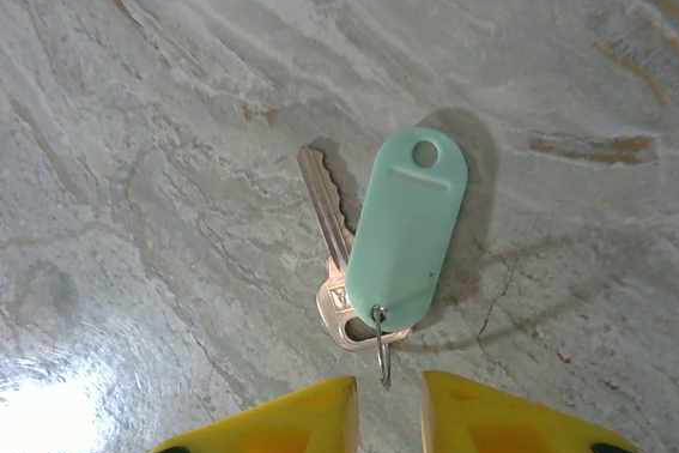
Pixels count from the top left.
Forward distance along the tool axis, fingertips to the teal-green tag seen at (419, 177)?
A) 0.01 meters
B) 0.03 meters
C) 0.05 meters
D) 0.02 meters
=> B
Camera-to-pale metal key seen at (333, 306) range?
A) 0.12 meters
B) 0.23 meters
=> A
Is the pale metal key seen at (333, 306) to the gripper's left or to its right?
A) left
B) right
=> A
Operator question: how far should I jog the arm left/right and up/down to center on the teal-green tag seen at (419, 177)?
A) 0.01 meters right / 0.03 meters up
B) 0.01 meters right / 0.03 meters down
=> A
